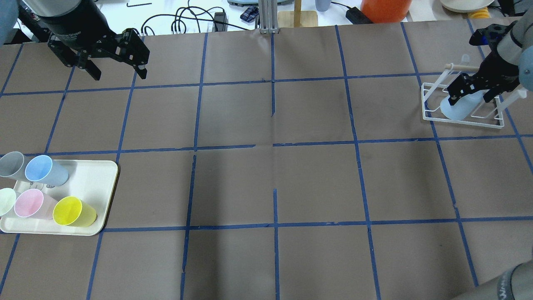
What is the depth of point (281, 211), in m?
0.800
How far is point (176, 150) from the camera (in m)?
0.898
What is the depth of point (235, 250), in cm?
76.6
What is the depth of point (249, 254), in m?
0.759
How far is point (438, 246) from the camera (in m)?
0.743
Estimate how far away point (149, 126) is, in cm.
94.0
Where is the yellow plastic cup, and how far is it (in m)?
(69, 210), 0.792 m
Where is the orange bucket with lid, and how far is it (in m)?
(379, 11), 1.099 m
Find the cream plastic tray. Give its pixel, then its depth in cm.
(92, 181), 86.4 cm
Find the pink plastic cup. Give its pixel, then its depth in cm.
(31, 203), 80.3 cm
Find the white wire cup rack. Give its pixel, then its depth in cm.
(431, 93), 88.6 cm
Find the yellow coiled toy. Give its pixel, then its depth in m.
(483, 13), 1.101 m
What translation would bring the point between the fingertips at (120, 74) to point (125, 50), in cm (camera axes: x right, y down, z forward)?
3.8, -2.7, -5.9
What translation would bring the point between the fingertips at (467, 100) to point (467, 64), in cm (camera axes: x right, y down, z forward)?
0.5, -9.5, 0.9
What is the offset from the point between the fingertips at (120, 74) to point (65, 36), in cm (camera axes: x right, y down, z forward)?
-0.9, -2.0, -14.0
